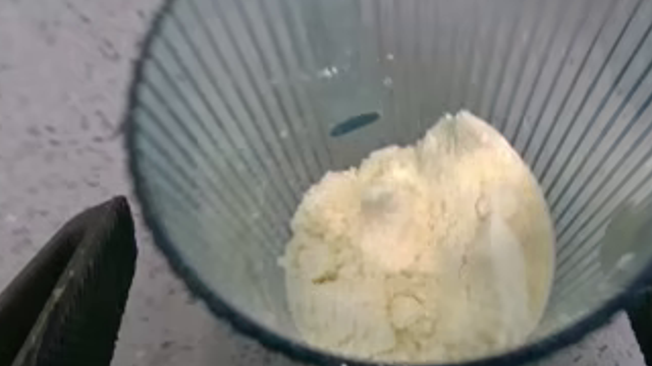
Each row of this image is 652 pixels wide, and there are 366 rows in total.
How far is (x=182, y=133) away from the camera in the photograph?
4.68 inches

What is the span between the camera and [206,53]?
124mm

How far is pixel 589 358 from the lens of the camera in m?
0.177

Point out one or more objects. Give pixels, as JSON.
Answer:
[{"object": "cup", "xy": [492, 31]}]

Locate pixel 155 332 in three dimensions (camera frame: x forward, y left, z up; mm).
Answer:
(195, 52, -45)

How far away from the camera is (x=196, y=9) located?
12.1 centimetres

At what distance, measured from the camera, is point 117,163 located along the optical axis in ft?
0.726

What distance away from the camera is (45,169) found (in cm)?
22.4

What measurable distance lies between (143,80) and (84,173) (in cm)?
12.3

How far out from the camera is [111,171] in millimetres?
220

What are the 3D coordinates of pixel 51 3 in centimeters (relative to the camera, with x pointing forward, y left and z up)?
(25.4, 10.4, 6.8)

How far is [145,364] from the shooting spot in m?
0.191
